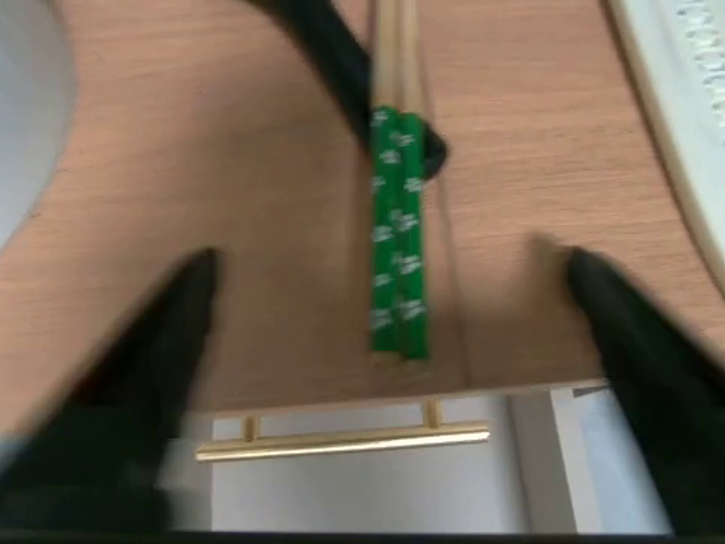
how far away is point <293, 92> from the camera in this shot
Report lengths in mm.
Roughly 180 millimeters.

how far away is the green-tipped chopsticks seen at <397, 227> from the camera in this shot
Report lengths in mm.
Roughly 144 millimeters.

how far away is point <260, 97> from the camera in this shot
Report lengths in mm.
Roughly 179 millimeters.

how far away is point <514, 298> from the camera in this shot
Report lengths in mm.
Roughly 147 millimeters.

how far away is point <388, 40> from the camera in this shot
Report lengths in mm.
Roughly 179 millimeters.

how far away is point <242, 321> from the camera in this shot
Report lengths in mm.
Roughly 148 millimeters.

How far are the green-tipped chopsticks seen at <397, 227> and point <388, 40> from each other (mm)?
Roughly 79 millimeters.

